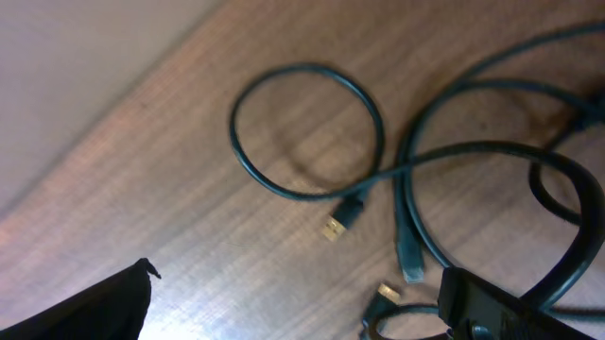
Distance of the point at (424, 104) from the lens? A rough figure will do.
~21 cm

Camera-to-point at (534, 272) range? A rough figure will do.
~18 cm

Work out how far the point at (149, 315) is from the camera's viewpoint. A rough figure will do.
~22 cm

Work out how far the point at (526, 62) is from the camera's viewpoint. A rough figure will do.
~20 cm

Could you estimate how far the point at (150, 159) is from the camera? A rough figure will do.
~24 cm

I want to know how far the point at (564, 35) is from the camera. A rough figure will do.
~20 cm

